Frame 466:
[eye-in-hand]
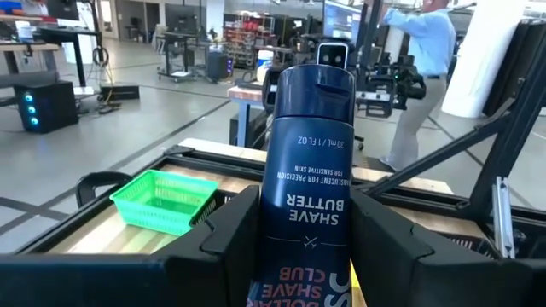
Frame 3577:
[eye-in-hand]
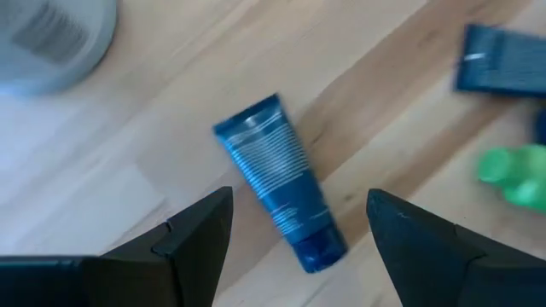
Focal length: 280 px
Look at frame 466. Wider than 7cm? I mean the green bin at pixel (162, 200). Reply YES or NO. YES.
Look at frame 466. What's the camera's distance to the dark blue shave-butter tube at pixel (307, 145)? 9.1cm.
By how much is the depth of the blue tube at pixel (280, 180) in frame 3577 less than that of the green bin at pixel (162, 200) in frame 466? 40.5cm.
